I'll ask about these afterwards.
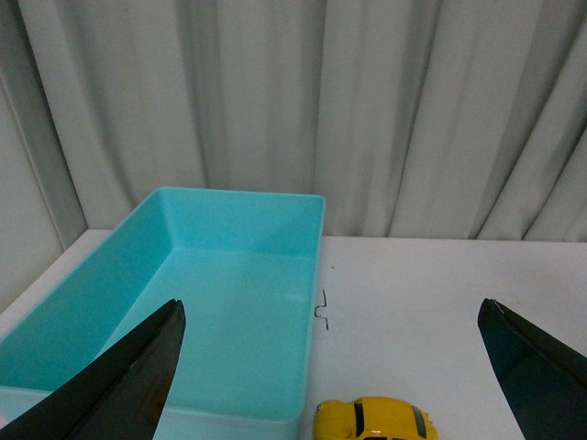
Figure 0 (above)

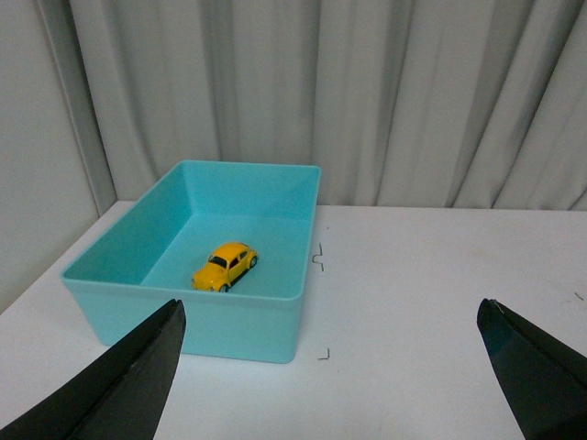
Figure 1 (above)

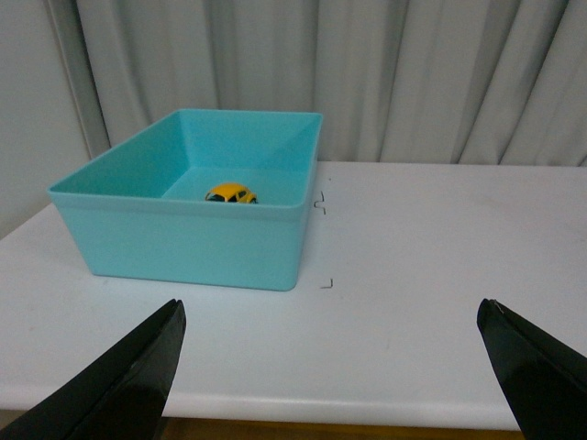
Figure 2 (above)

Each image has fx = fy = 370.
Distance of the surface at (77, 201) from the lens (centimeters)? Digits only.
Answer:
33.9
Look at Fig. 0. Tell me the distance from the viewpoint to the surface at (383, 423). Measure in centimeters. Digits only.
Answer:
29.5
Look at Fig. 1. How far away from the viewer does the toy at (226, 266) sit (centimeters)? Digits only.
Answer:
44.9
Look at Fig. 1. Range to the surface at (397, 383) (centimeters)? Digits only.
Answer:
37.3
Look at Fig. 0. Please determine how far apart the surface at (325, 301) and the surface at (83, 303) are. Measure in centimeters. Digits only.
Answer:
27.7
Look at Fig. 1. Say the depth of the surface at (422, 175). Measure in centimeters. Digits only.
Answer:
60.5
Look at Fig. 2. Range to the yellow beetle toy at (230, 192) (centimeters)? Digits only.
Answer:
49.7
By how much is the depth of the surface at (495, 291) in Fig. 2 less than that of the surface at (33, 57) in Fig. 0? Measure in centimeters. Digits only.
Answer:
7.4
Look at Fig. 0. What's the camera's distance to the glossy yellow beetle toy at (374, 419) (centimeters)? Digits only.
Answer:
29.8
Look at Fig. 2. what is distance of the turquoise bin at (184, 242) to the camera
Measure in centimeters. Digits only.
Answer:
35.5
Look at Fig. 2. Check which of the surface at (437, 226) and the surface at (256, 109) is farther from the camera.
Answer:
surface at (256, 109)
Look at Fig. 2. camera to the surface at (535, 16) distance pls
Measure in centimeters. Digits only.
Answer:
51.3
